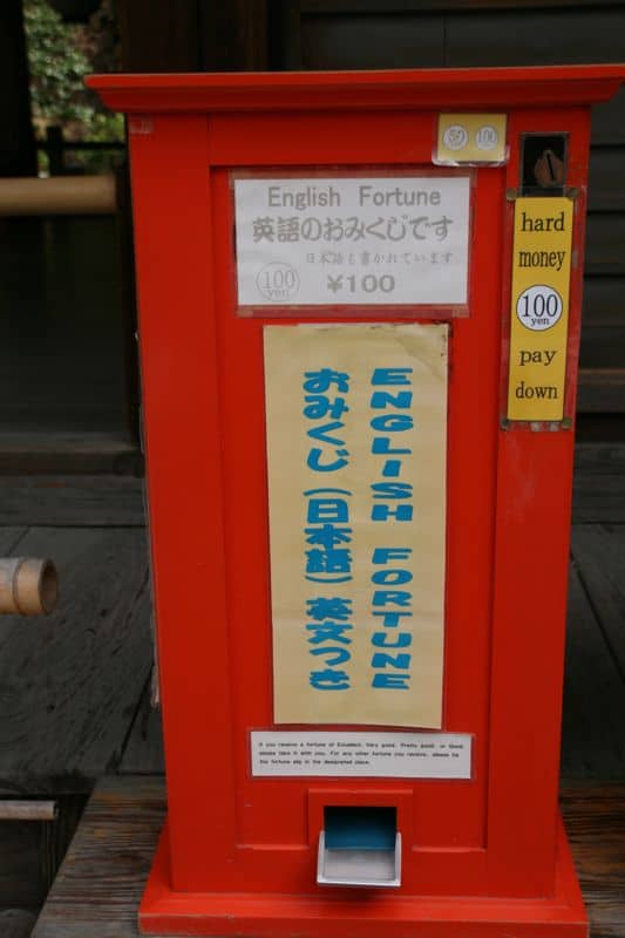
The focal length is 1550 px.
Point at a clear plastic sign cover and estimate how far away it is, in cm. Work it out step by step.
Location: (353, 239)
Endpoints: (236, 242), (468, 239)
Size in the image = √((468 - 236)² + (242 - 239)²) = 232 px
True size ≈ 16.4 cm
Distance = focal length × true size / size in the image = 1550 × 16.4 / 232 = 109.6 cm
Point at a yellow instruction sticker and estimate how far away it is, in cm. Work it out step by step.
Location: (538, 308)
Endpoints: (534, 419), (543, 198)
Size in the image = √((543 - 534)² + (419 - 198)²) = 221 px
True size ≈ 15.7 cm
Distance = focal length × true size / size in the image = 1550 × 15.7 / 221 = 110.1 cm
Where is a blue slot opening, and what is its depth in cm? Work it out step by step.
Location: (360, 828)
Endpoints: (324, 827), (396, 829)
Size in the image = √((396 - 324)² + (829 - 827)²) = 72 px
True size ≈ 5.8 cm
Distance = focal length × true size / size in the image = 1550 × 5.8 / 72 = 124.9 cm
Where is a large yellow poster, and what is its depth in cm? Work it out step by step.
Location: (355, 521)
Endpoints: (355, 327), (359, 721)
Size in the image = √((359 - 355)² + (721 - 327)²) = 394 px
True size ≈ 29.2 cm
Distance = focal length × true size / size in the image = 1550 × 29.2 / 394 = 114.9 cm
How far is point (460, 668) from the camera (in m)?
1.183
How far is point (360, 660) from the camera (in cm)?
118.3
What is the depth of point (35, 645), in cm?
168.0
